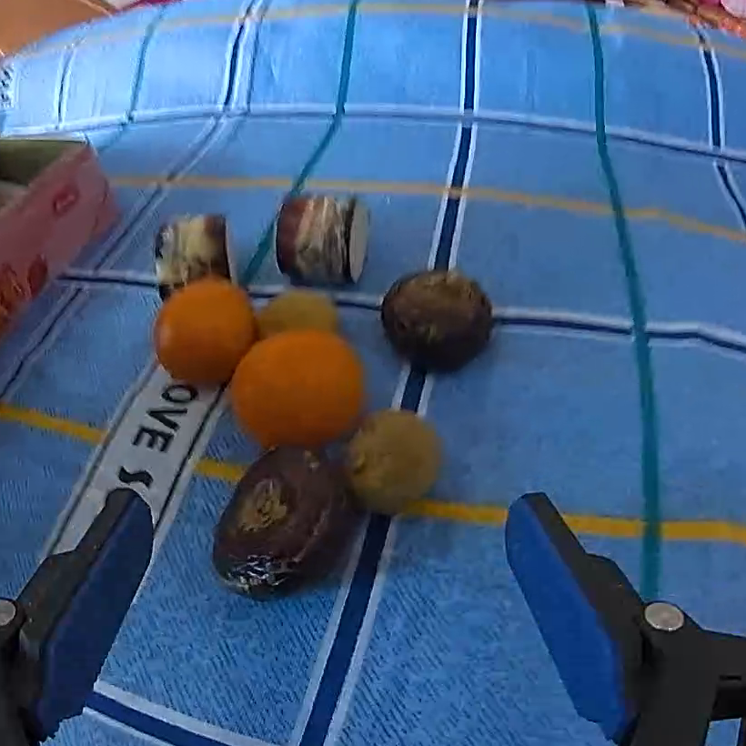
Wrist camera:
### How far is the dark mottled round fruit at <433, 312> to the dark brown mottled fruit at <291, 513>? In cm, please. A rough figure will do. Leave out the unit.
8

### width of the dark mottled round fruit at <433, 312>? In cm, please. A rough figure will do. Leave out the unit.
4

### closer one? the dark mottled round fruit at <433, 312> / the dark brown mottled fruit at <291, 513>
dark brown mottled fruit

